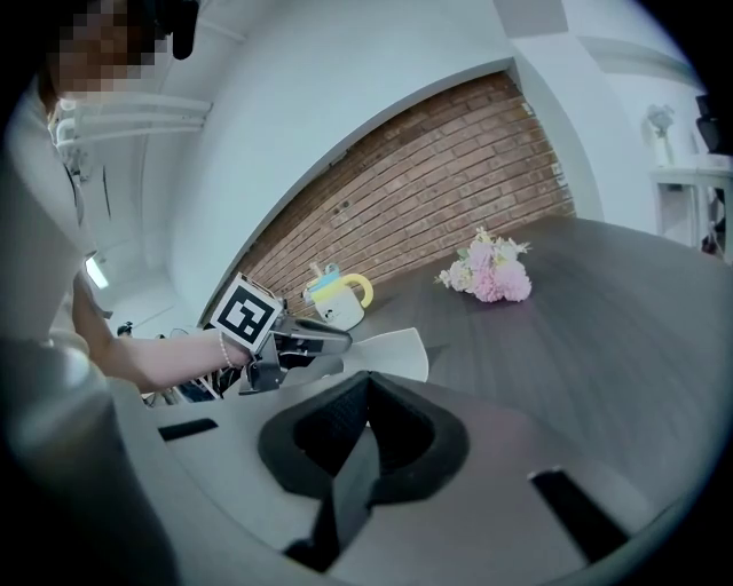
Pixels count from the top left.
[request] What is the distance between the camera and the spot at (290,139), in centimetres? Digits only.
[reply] 70
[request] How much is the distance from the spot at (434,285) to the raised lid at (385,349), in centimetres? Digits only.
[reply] 28
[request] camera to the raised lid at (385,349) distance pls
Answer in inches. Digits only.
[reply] 10
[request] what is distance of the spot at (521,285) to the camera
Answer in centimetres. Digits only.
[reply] 20
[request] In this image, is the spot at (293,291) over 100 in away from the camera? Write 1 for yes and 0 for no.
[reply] 0
